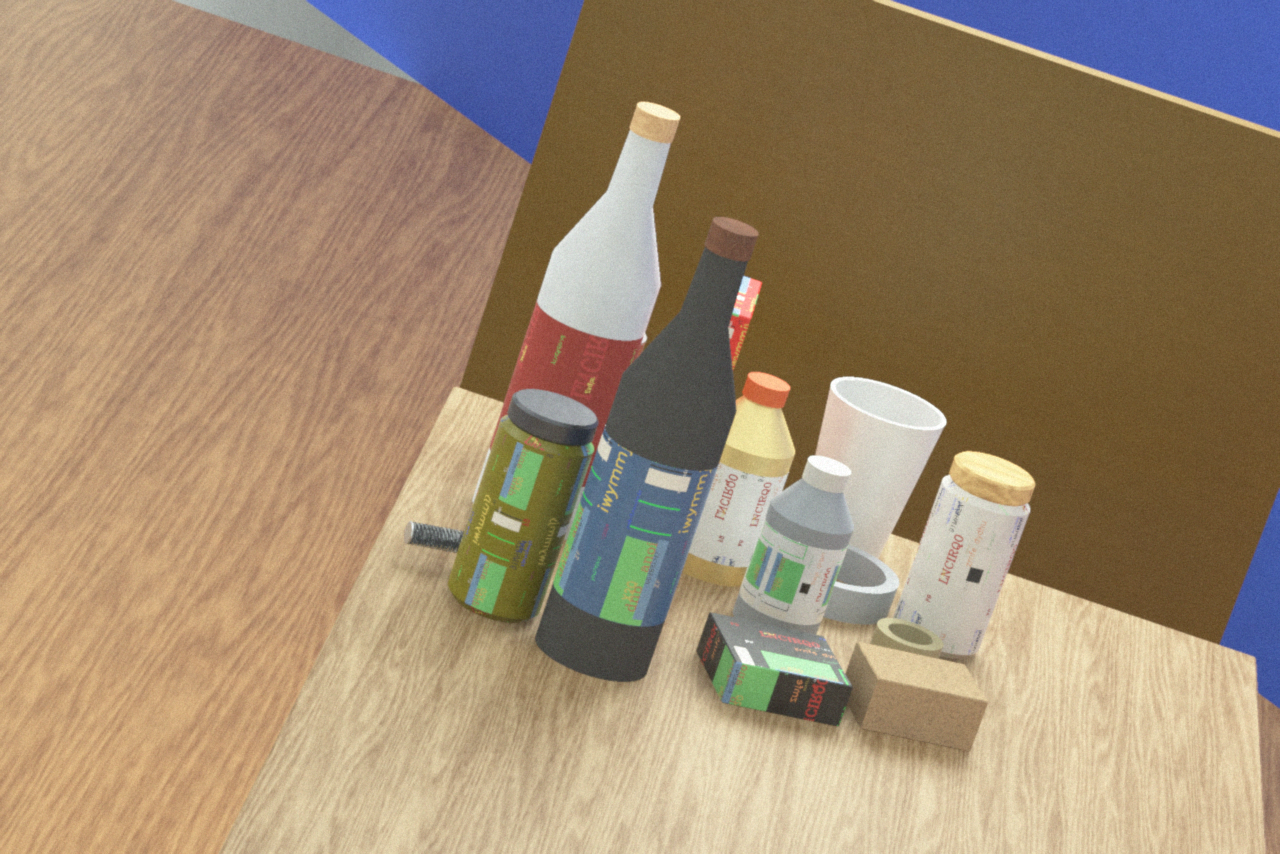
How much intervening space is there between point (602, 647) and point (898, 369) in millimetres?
779

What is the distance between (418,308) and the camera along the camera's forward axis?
6694 mm

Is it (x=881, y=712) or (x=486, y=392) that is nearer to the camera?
(x=881, y=712)

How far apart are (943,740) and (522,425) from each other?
1.149 feet

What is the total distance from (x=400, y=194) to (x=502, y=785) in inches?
174.98

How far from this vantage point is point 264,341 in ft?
20.845

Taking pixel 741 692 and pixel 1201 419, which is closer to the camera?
pixel 741 692

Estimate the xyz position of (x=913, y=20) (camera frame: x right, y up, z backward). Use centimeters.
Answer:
(21.1, 31.3, -362.2)

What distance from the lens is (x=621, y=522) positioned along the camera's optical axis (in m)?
2.958

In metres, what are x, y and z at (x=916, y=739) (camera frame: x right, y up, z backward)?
(0.180, -0.203, -3.063)

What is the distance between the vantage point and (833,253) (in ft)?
12.084

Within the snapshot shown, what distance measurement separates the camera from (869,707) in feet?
9.996

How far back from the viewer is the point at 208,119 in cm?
723.7

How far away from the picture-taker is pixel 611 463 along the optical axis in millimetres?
2958

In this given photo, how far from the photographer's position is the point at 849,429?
330.8 centimetres

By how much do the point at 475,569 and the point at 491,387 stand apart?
2.422ft
